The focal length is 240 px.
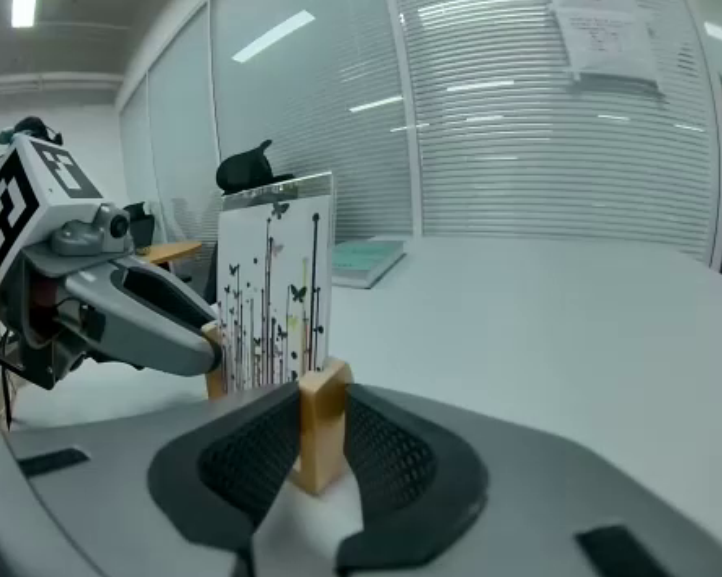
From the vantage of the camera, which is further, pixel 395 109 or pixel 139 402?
pixel 395 109

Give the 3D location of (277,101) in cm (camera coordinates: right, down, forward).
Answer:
(-36.3, -85.3, 89.3)

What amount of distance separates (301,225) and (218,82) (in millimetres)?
1630

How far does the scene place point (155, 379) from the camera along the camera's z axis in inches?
8.57

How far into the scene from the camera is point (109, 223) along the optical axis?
0.388 feet

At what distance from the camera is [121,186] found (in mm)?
1996

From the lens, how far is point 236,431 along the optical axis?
0.226 ft

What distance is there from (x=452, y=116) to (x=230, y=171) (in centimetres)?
87.8

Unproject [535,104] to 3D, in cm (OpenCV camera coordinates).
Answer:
(54.3, -52.9, 55.0)

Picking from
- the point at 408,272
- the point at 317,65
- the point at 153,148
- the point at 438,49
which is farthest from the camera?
the point at 153,148

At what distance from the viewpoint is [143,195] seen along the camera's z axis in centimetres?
182.7

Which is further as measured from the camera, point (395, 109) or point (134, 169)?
point (134, 169)

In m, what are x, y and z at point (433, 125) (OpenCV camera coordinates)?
(0.252, -0.528, 0.705)

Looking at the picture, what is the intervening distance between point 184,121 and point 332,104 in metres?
1.235

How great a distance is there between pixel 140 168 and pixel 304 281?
116.00 inches

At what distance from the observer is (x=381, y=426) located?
0.285 ft

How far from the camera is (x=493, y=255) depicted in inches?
21.36

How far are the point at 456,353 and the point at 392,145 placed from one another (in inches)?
30.84

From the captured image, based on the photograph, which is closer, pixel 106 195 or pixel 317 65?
pixel 317 65

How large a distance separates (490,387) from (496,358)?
43 millimetres

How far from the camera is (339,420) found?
11.5 cm

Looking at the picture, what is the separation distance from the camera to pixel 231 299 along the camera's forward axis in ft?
0.411

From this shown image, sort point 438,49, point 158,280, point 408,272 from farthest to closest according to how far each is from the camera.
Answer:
point 438,49 → point 408,272 → point 158,280
